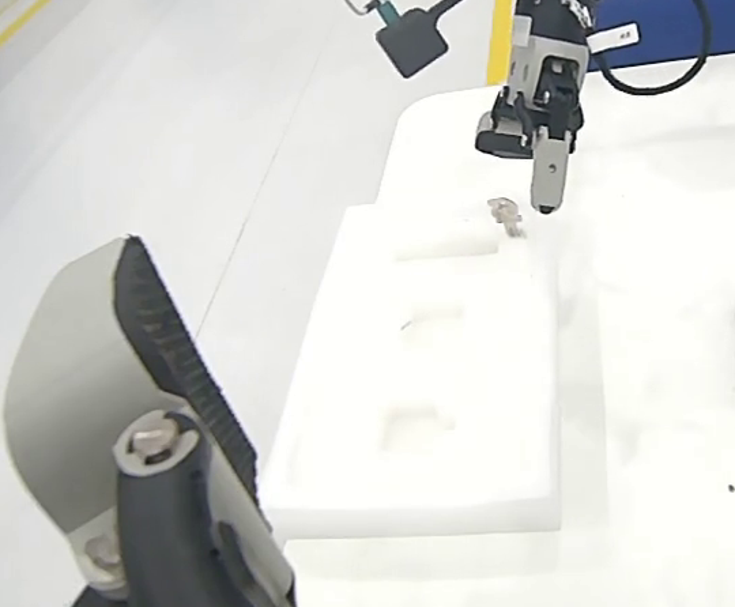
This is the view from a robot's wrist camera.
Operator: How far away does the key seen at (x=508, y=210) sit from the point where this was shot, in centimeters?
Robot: 57.0 centimeters
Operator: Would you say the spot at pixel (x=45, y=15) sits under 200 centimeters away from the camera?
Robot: no
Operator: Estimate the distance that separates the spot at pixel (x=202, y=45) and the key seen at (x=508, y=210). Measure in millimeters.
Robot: 2365 millimeters
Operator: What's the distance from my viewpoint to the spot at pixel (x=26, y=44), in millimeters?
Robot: 3209 millimeters
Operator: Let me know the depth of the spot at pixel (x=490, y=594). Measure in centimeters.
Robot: 40.7 centimeters
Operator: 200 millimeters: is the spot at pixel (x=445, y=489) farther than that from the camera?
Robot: yes
